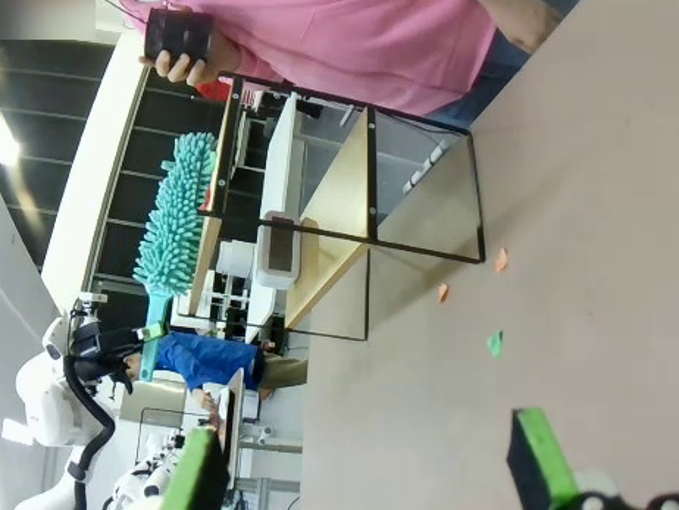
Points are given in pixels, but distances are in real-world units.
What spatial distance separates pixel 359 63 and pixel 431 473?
1.931ft

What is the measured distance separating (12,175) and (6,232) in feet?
6.57

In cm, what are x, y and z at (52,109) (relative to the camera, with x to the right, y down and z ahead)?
(-291.1, -153.6, 482.4)

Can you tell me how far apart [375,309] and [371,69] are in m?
0.45

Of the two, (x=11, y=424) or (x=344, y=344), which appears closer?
(x=344, y=344)

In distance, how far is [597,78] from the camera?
0.48m

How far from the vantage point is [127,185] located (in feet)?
16.33

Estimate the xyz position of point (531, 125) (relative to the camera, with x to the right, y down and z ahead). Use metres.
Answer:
(0.226, -0.152, 0.593)

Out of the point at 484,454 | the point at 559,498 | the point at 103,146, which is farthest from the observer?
the point at 103,146

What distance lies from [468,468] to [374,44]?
1.903 feet

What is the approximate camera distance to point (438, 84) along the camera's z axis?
80.7 centimetres

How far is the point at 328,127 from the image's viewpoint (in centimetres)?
244.2

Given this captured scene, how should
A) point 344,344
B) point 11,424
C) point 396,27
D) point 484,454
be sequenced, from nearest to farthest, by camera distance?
1. point 484,454
2. point 396,27
3. point 344,344
4. point 11,424

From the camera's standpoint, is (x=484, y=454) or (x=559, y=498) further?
(x=484, y=454)

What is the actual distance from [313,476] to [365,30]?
0.95 meters

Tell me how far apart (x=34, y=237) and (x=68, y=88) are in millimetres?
1605

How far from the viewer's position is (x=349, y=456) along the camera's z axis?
974 millimetres

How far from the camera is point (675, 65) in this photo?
1.229ft

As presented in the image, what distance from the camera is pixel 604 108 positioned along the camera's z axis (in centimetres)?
46.7

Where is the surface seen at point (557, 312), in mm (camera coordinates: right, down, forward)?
(213, 53, 491)

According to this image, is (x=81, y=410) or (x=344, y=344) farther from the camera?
(x=344, y=344)

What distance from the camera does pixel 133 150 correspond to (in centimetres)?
504.9

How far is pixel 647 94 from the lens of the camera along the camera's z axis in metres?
0.41
